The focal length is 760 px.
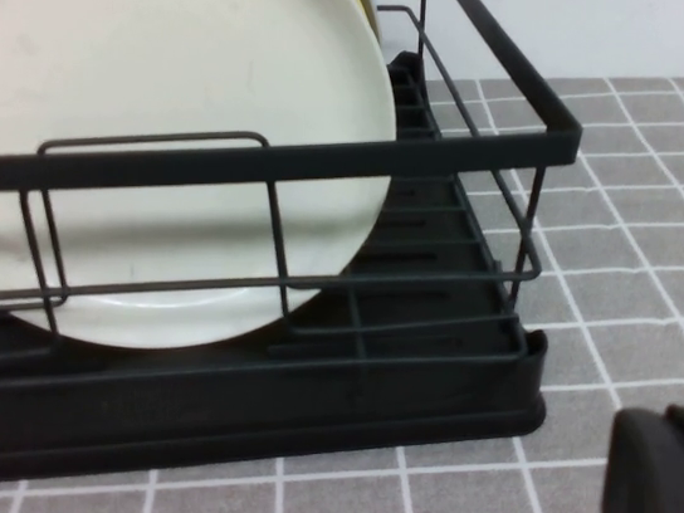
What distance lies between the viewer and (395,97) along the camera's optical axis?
1.716 ft

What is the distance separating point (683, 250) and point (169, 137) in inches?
11.49

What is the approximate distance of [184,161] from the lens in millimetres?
238

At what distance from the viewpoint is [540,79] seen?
29.1 cm

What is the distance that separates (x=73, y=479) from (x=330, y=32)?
0.197 meters

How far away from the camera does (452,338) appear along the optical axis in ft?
1.117

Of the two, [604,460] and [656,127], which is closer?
[604,460]

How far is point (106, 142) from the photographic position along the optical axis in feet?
0.943

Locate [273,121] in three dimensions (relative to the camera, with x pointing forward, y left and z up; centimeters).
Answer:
(30.2, 2.7, 5.3)

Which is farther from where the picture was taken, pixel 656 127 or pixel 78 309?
pixel 656 127

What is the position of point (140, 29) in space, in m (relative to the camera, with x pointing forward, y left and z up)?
(0.286, 0.074, 0.084)

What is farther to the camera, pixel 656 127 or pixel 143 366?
pixel 656 127

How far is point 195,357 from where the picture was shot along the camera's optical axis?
0.324 meters

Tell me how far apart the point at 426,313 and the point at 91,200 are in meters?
0.156

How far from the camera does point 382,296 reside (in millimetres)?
363

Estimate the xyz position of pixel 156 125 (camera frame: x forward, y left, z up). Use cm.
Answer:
(30.0, 7.2, 5.1)

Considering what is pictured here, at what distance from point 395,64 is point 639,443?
0.478 m

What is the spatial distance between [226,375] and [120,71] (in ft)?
0.407

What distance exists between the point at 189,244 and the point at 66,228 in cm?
4.8

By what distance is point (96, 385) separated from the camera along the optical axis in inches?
12.14

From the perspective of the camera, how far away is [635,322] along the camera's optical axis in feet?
1.241
